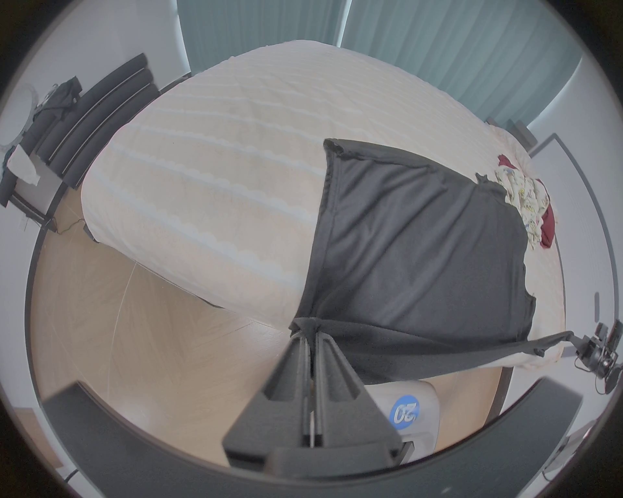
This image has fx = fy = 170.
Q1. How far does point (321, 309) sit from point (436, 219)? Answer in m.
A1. Around 0.237 m.

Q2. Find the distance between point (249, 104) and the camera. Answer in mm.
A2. That's 284 mm.

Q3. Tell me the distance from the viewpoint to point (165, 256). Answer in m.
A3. I'd estimate 0.185 m.

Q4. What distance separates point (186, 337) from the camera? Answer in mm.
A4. The camera is 493 mm from point (186, 337).

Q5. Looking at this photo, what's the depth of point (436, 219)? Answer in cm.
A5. I'd say 23.9 cm.

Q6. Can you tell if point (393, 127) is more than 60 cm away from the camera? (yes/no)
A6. No.

